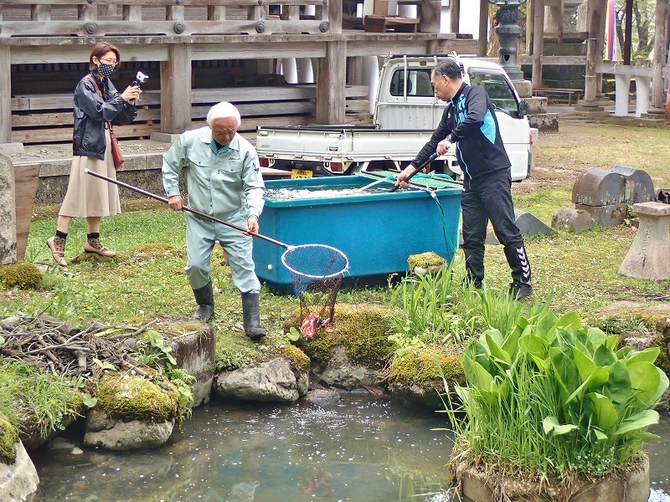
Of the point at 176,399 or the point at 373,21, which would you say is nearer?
the point at 176,399

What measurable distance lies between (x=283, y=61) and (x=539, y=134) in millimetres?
6209

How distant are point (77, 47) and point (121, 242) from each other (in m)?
4.24

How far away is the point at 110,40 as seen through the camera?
1294 centimetres

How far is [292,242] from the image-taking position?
296 inches

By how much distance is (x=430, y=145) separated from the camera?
7676 mm

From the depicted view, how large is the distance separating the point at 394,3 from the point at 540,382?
43.3ft

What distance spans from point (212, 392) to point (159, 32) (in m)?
8.15

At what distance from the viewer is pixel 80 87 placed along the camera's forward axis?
26.9ft

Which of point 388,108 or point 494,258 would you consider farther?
point 388,108

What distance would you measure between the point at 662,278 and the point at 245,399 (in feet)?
13.7

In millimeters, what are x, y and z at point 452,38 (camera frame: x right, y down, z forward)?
(1987, -3585, 16141)

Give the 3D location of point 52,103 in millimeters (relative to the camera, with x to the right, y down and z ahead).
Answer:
(-4008, -2096, 13555)

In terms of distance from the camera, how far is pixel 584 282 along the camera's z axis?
27.5 feet

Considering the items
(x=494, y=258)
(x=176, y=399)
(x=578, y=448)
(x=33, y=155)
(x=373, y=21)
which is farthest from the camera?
(x=373, y=21)

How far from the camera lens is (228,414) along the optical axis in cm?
616

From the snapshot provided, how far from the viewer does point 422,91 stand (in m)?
13.8

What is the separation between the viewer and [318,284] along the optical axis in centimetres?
683

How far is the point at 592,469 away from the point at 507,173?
3.17 meters

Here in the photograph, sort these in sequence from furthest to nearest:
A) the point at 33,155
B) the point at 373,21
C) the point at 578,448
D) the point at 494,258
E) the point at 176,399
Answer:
1. the point at 373,21
2. the point at 33,155
3. the point at 494,258
4. the point at 176,399
5. the point at 578,448

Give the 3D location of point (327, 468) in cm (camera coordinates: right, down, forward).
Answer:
(-5, 125, 549)

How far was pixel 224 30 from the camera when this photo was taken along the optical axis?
45.7 ft

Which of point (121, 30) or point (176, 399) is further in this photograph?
point (121, 30)
